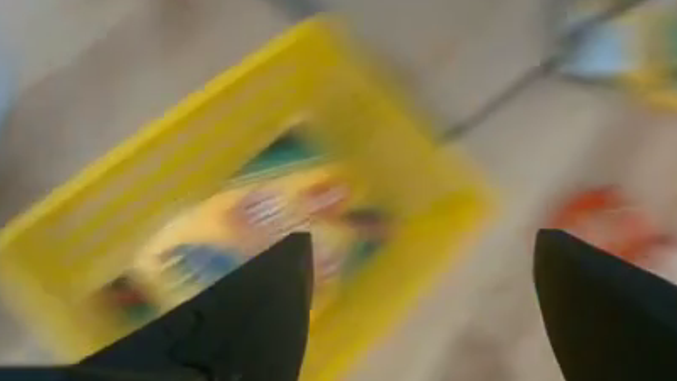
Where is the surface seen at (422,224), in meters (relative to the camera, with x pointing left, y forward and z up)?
(-0.039, 0.253, -0.015)

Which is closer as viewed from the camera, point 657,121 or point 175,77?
point 175,77

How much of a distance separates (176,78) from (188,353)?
0.227 meters

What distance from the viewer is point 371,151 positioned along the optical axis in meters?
0.252

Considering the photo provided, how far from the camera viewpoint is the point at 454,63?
30.6 cm

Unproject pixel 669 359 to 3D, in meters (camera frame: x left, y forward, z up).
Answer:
(-0.040, 0.065, -0.021)

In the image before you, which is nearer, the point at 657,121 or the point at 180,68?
the point at 180,68

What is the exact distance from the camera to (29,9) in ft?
0.862

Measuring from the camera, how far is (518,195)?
29.3 centimetres

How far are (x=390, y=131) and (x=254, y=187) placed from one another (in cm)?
6.6

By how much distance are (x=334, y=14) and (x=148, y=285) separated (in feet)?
0.550

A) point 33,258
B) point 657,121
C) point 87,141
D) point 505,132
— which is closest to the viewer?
point 33,258

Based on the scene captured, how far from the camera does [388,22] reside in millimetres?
303

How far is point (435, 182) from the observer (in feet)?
0.787

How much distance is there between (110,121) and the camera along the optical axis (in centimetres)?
25.8

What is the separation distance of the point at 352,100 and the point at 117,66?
0.375 feet

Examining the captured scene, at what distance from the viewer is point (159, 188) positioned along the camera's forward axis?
0.764 ft

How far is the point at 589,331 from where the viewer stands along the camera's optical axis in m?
0.083

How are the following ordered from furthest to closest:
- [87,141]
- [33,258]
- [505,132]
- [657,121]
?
[657,121], [505,132], [87,141], [33,258]

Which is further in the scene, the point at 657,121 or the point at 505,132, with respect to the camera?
the point at 657,121

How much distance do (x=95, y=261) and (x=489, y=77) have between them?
0.222m

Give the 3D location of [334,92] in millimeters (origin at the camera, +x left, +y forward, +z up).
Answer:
(2, 249, 45)

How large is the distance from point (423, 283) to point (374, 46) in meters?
0.144
